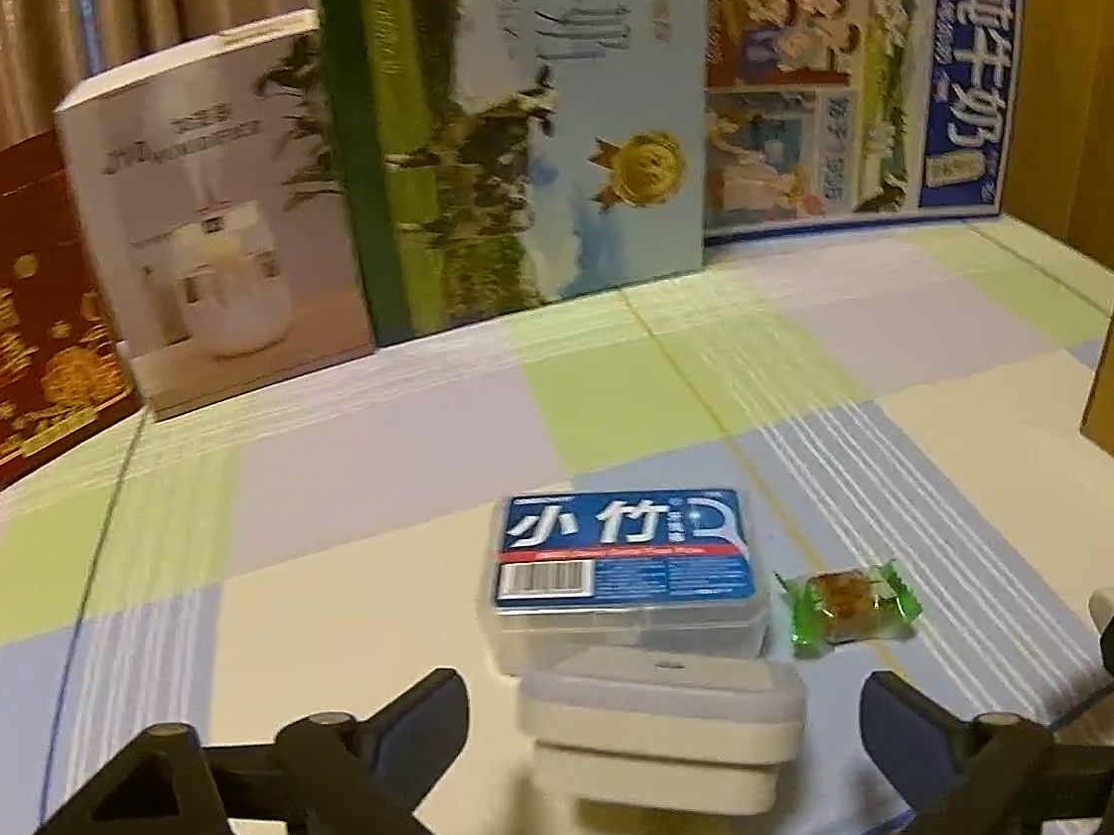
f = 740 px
To reach where the green-wrapped candy seen at [850, 612] sits, must the white plug adapter seen at [661, 746] move closer to the camera or farther from the camera?
Answer:
Farther.
Does the green-wrapped candy seen at [850, 612] need to be pushed right or left to be horizontally centred in the photo?
Answer:
Left.
one word, left or right: which side of the white plug adapter seen at [661, 746] is the green-wrapped candy seen at [850, 612] on in the picture?
Answer:
Right.
Is the white plug adapter seen at [661, 746] down or up from the green-wrapped candy seen at [850, 612] as it appears in the image?
Answer:
Down.
Relative to the photo, should the white plug adapter seen at [661, 746] be pushed down or up so it arrives at the blue label seen at [626, 582]?
Answer:
Up.
Is the green-wrapped candy seen at [850, 612] on the right-hand or left-hand side of the blue label seen at [626, 582] in this picture?
Answer:
Right.
Would the robot find the green-wrapped candy seen at [850, 612] too wide for its fingers, which open to 55 mm? Yes or no?
Answer:
No.
